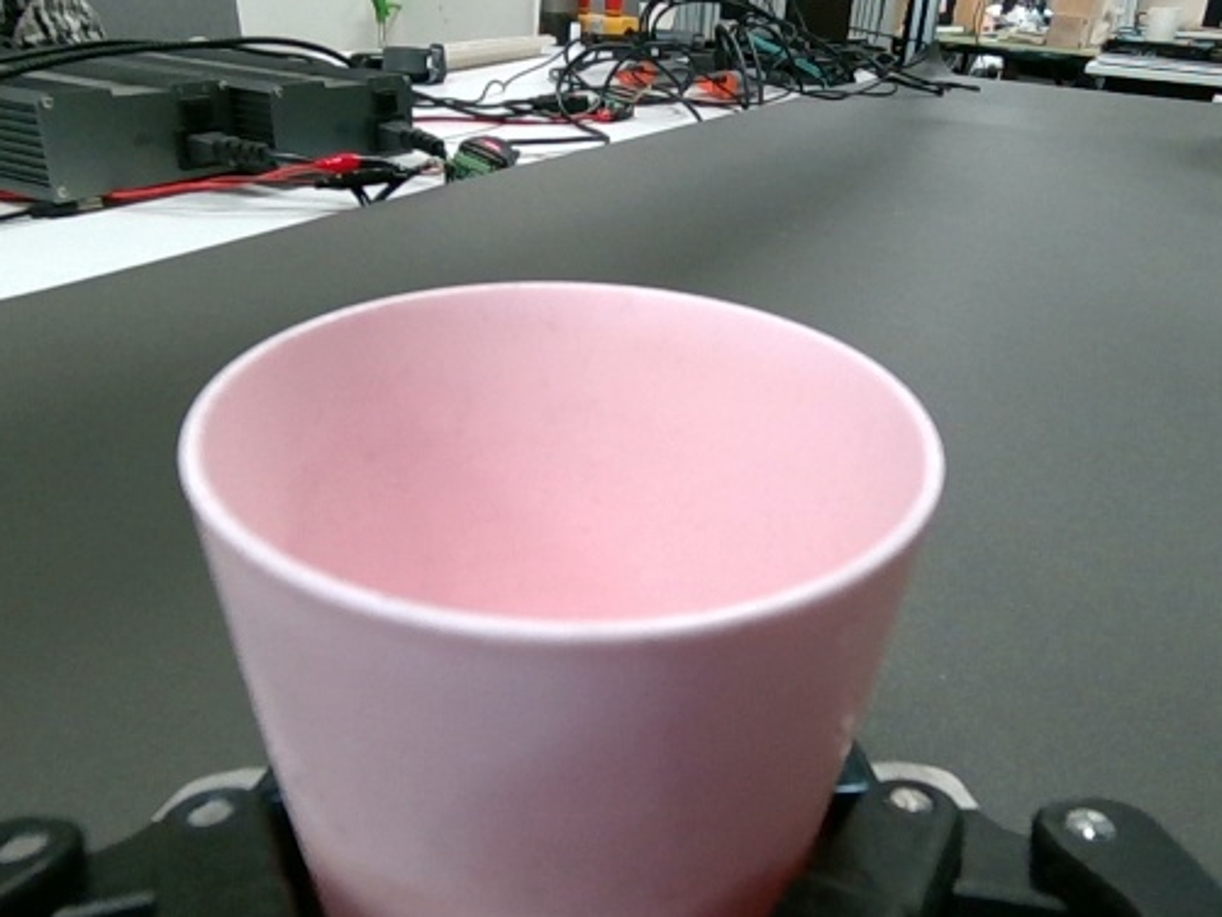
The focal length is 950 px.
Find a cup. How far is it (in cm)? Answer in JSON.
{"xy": [559, 547], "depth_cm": 13.4}
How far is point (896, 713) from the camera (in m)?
0.18
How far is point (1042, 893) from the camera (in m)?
0.10
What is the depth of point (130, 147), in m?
0.51
